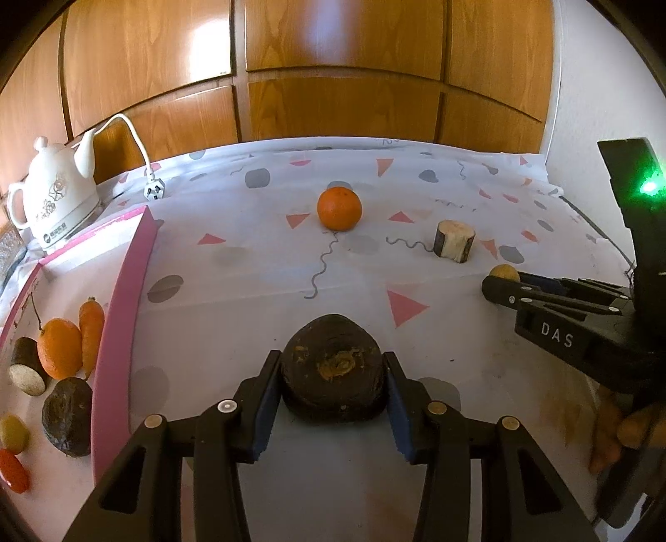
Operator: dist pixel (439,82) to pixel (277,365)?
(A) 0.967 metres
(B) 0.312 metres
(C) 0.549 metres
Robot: (C)
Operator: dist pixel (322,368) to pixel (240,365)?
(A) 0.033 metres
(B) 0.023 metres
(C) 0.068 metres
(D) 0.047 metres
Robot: (D)
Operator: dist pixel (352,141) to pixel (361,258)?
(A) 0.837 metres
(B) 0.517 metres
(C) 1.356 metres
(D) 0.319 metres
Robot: (D)
